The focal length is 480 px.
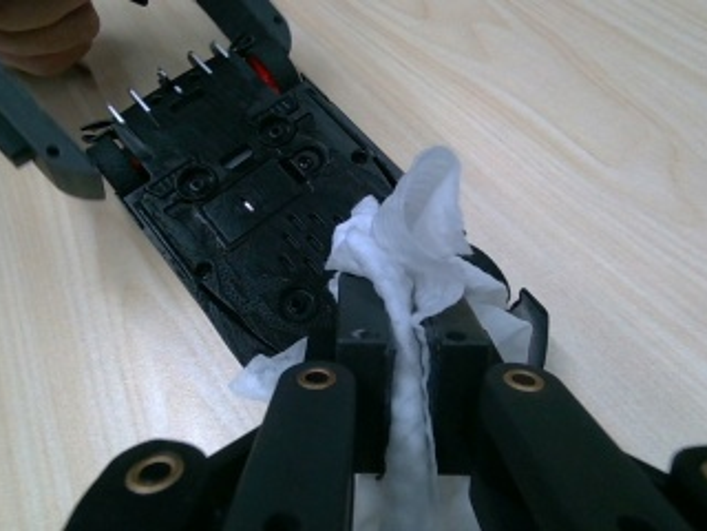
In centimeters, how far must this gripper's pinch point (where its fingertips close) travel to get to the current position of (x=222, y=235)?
5.6

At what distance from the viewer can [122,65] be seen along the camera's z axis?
0.759ft

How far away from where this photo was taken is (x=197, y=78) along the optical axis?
15.5 centimetres

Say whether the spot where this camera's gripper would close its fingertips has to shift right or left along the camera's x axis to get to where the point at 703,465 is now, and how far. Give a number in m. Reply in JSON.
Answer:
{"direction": "right", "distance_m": 0.032}

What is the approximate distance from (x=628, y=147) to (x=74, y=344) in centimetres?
20.1

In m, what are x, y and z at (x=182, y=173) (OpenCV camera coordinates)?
(-0.052, -0.028, 0.144)

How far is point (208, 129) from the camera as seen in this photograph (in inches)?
5.90

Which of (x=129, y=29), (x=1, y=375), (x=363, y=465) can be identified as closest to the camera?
(x=363, y=465)

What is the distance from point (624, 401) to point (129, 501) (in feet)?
0.40

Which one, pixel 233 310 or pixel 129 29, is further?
pixel 129 29

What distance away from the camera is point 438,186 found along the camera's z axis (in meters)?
0.09

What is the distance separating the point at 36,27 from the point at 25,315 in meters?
0.11

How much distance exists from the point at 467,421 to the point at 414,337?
17mm

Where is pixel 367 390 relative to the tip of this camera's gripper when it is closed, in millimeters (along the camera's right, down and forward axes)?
(-4, 13, -37)

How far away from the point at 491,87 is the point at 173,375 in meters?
0.16

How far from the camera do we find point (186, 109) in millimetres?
151

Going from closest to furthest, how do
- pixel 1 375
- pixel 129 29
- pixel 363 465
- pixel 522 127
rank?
pixel 363 465
pixel 1 375
pixel 522 127
pixel 129 29

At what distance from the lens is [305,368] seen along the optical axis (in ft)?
0.24

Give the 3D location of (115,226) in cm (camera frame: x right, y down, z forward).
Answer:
(-9.0, -1.5, 17.9)

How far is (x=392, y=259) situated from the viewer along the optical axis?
9.2 centimetres

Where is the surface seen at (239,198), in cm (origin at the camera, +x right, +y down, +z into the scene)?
(-3.4, -2.0, 14.4)

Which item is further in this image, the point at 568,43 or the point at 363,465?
the point at 568,43

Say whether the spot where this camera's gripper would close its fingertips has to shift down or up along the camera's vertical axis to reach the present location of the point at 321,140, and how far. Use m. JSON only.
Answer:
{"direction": "up", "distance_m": 0.046}

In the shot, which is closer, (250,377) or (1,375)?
(250,377)

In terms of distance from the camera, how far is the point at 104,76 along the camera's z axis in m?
0.23

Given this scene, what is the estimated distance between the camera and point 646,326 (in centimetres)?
13.7
